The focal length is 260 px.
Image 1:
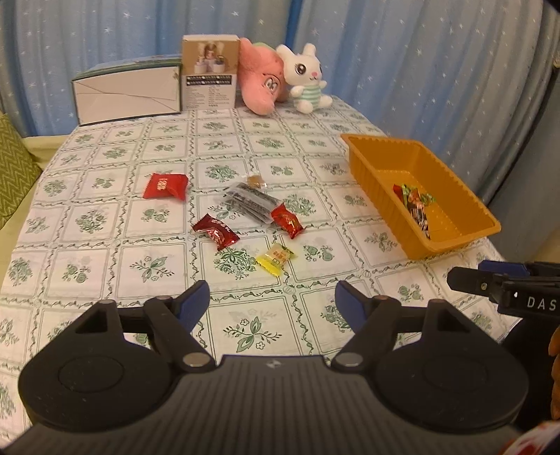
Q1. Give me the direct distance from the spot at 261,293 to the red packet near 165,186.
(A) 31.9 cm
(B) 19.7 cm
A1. (B) 19.7 cm

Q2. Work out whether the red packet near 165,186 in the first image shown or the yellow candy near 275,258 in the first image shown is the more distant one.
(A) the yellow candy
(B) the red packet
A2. (B) the red packet

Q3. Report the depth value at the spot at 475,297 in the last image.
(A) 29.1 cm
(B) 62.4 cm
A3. (A) 29.1 cm

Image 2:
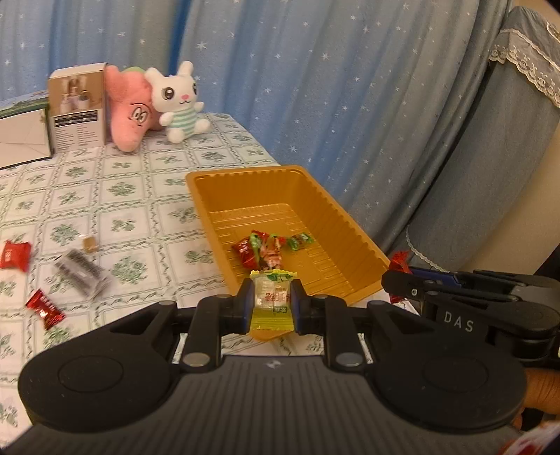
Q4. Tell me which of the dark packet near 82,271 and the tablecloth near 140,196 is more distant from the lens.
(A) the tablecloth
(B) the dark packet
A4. (A) the tablecloth

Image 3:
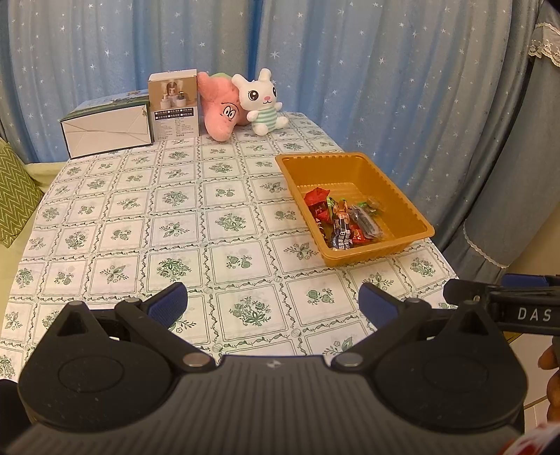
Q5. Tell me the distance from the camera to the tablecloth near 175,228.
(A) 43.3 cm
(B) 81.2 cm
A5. (A) 43.3 cm

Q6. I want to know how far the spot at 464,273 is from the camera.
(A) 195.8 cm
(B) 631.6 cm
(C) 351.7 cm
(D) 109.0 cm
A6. (D) 109.0 cm

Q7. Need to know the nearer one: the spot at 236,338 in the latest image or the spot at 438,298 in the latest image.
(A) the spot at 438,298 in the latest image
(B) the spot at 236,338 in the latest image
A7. (B) the spot at 236,338 in the latest image

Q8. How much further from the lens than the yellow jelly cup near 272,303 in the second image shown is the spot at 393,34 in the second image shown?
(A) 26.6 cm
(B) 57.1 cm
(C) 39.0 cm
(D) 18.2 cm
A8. (B) 57.1 cm

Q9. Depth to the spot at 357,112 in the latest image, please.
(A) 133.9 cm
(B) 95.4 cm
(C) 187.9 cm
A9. (B) 95.4 cm

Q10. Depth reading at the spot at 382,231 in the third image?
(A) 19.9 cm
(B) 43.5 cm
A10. (B) 43.5 cm

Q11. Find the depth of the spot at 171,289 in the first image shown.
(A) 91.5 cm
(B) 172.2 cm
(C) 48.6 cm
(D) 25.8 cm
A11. (D) 25.8 cm

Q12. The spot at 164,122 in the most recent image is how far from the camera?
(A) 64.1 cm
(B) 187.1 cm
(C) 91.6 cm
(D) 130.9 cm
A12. (A) 64.1 cm

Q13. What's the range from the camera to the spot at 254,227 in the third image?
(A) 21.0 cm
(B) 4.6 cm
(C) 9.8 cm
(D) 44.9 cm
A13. (D) 44.9 cm

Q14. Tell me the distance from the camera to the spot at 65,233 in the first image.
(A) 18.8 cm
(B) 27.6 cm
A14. (B) 27.6 cm

